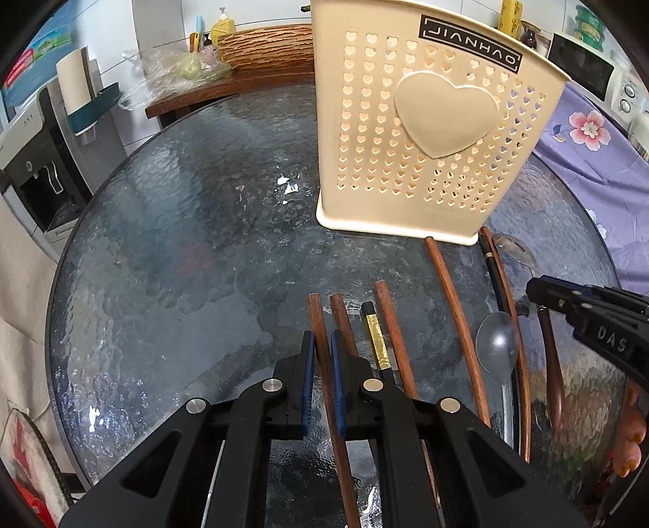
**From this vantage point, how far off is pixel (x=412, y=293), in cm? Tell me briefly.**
Maybe 15.5cm.

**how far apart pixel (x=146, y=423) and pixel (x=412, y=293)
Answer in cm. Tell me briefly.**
Best guess: 19.1cm.

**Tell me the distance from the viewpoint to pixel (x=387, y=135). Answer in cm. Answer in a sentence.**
The camera is 11.4cm from pixel (x=387, y=135).

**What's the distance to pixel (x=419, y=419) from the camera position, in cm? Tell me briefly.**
Looks like 6.6cm.

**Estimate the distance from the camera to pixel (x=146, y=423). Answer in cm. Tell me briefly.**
Approximately 10.2cm.

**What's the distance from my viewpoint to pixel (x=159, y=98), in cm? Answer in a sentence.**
I'd estimate 44.9cm.

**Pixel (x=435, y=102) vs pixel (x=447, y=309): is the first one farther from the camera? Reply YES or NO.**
NO

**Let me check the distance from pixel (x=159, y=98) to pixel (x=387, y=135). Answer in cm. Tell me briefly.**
Estimated: 72.5cm.

